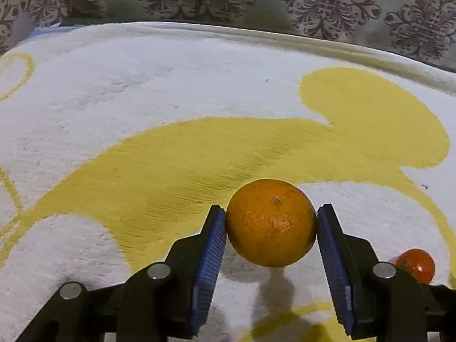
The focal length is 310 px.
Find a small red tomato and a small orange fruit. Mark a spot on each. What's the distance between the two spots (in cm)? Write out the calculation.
Small red tomato: at (413, 261), depth ≈ 15.0 cm
Small orange fruit: at (270, 218), depth ≈ 11.3 cm
Difference in the image plane ≈ 9.1 cm
Depth difference = 15.0 − 11.3 = 3.7 cm
Total distance = √(difference in the image plane² + depth difference²) = √(9.1² + 3.7²) = 9.8 cm
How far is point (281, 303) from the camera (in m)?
0.141
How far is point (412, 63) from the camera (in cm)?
32.7
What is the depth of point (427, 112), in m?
0.292
